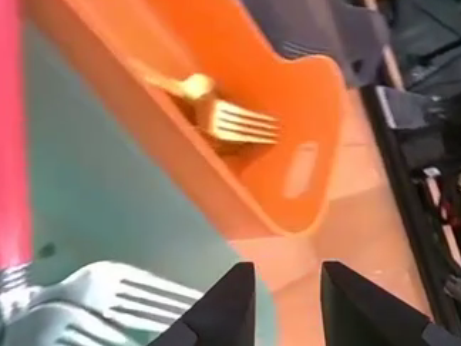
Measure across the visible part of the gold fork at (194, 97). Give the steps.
Real size: about 8.8 cm
Opposite edges: (139, 63), (268, 143)
Size in pixels = sqrt((268 - 139)^2 + (143 - 63)^2) = 152 px
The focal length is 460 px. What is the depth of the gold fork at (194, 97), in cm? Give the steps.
Distance from the camera = focal length * real size / size in pixels = 460 * 8.8 / 152 = 26.6 cm
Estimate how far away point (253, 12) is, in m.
0.36
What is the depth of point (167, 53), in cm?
28.1
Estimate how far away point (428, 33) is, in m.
3.42
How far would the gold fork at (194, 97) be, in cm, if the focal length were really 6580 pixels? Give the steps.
Distance from the camera = focal length * real size / size in pixels = 6580 * 8.8 / 152 = 380.9 cm
